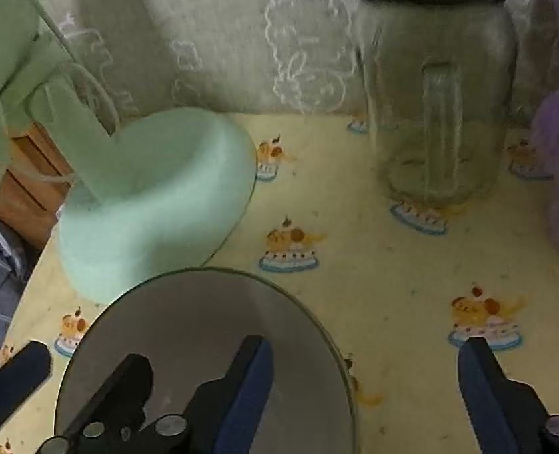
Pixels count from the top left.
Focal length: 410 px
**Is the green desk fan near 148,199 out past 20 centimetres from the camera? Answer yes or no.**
Yes.

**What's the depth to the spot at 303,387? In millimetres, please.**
I'd estimate 131 millimetres.

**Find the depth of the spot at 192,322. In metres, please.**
Depth: 0.161 metres.

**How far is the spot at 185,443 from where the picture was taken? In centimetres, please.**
Depth: 7.4 centimetres.

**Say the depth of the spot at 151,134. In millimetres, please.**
The camera is 310 millimetres from the spot at 151,134.

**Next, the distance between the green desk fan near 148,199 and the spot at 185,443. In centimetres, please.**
Roughly 21.6 centimetres.

